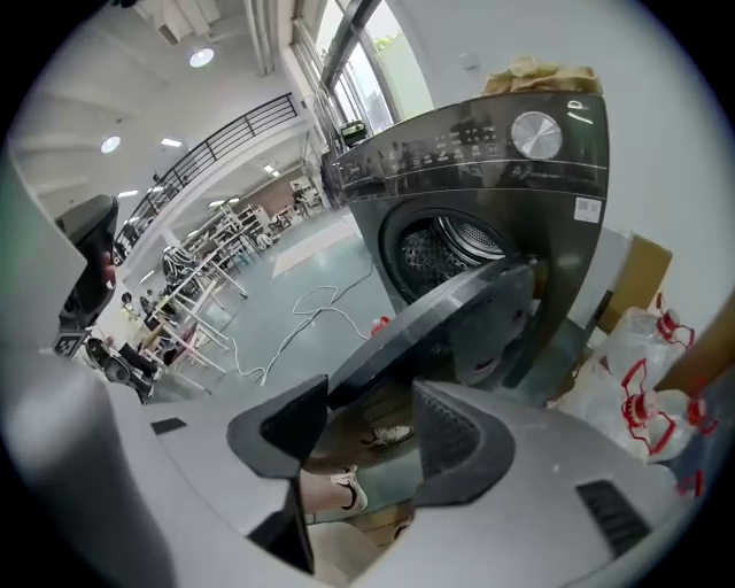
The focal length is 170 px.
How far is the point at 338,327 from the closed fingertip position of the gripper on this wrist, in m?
1.089

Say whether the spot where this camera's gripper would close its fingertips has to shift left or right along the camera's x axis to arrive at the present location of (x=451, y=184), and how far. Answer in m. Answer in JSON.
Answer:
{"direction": "right", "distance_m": 0.155}

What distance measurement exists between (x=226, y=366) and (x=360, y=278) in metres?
1.486

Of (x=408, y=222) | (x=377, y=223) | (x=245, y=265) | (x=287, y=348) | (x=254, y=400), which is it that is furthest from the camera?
(x=245, y=265)

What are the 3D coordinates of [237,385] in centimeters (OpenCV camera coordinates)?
(-102.8, 73.0, 104.8)

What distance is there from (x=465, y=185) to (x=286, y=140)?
6209 millimetres

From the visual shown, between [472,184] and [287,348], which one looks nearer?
[472,184]

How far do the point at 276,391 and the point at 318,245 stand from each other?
2.211 m

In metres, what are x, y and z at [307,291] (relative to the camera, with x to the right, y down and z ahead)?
(-0.631, 0.001, 1.681)

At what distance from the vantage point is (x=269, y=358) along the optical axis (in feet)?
3.794

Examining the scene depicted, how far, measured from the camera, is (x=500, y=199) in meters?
0.225

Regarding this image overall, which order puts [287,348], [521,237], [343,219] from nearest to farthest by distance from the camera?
[521,237]
[287,348]
[343,219]

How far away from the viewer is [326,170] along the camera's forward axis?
3.349 m

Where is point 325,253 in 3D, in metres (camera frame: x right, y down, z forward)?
(-0.597, -0.509, 2.258)

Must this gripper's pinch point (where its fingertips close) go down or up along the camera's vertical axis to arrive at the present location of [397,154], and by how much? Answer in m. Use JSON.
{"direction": "up", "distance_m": 0.329}

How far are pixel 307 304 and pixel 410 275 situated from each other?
114.7cm

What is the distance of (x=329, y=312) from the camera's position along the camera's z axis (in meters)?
1.310

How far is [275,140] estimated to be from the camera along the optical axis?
3605mm

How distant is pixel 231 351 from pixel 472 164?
208.8cm

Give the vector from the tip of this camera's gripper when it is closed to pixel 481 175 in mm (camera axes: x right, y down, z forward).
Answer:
(187, -240, 113)

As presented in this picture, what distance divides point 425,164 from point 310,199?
6663 millimetres

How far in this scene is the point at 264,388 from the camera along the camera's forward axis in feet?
3.038

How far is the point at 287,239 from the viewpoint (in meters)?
3.938

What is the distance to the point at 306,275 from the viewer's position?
1.978 meters

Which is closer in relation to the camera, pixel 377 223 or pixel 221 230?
pixel 377 223

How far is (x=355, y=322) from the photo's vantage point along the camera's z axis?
45.08 inches

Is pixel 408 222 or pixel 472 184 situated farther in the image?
pixel 408 222
